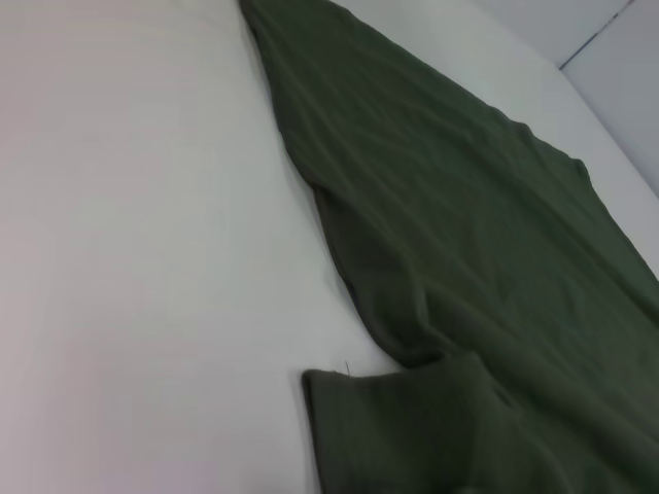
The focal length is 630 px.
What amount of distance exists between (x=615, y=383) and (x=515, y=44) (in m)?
0.833

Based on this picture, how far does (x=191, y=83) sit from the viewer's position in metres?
0.329

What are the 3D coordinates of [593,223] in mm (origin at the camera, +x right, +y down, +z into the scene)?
(281, -29, 658)

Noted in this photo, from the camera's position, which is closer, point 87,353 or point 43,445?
point 43,445

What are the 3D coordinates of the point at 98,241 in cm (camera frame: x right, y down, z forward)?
(-7.9, -0.4, 22.1)

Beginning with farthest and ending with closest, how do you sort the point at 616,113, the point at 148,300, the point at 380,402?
1. the point at 616,113
2. the point at 380,402
3. the point at 148,300

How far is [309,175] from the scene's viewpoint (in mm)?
343

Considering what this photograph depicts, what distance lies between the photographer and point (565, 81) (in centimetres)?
120.7

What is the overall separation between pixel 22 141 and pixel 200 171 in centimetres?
7.7

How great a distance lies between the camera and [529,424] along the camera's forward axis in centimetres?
31.8

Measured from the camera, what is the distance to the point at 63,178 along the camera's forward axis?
23.0 centimetres

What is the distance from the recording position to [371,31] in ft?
1.856

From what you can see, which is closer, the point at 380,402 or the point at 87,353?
the point at 87,353

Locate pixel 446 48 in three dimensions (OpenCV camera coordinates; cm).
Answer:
(14.8, -24.4, 75.6)

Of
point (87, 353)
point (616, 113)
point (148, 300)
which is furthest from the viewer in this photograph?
point (616, 113)

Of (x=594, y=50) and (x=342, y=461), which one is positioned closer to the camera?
(x=342, y=461)

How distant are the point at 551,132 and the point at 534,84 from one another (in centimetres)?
18.5

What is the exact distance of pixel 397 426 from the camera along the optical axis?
0.845 ft

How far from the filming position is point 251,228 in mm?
282

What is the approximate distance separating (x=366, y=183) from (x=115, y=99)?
0.508ft

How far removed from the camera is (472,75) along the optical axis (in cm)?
74.7

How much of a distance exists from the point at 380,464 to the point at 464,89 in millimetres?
502

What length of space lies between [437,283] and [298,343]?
0.395 feet
